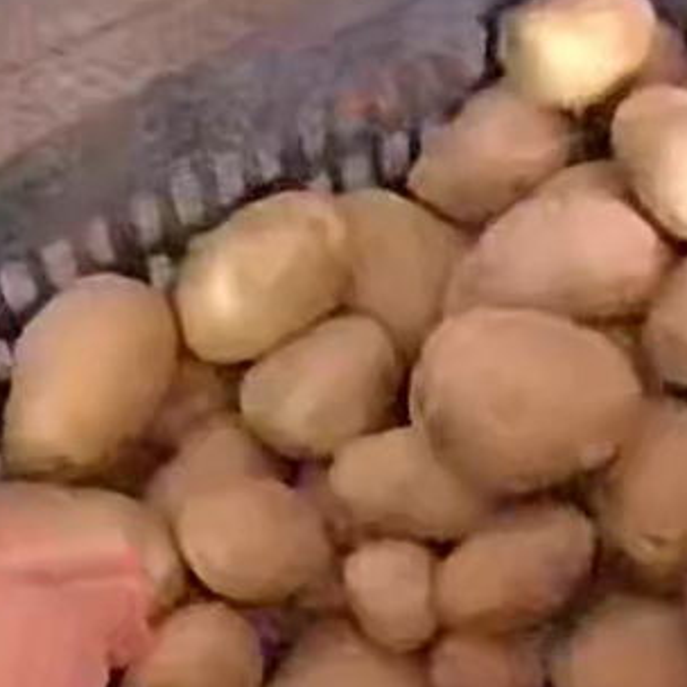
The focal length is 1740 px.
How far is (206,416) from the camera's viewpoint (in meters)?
0.689

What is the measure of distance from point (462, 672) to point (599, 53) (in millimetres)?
236

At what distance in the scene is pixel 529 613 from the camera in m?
0.610

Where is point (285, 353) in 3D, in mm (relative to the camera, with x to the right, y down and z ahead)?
(-22, 4, 671)

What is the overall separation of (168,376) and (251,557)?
0.093 meters

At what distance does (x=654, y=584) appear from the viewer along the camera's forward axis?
61.5 cm

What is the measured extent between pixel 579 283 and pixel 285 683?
0.596 ft

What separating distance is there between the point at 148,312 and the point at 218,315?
27mm

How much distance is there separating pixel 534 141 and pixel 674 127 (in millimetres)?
67

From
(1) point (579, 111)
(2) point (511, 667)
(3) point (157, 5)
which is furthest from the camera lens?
(3) point (157, 5)

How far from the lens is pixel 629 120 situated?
0.659m

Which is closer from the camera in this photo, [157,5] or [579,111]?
[579,111]

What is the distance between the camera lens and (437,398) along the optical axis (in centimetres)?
57.6

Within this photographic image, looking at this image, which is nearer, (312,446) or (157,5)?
(312,446)

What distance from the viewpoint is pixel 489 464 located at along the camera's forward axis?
0.577 metres

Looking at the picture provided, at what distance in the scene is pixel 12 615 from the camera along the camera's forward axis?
41.9cm

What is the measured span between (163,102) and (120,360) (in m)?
0.099

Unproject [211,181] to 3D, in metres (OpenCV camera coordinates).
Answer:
(-0.050, -0.061, 0.660)

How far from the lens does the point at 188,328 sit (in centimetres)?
68.1

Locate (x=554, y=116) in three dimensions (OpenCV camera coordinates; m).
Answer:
(0.082, -0.088, 0.683)

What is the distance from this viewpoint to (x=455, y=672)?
2.028ft

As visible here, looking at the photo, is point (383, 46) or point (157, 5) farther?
point (157, 5)

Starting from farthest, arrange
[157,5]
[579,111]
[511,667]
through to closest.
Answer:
1. [157,5]
2. [579,111]
3. [511,667]
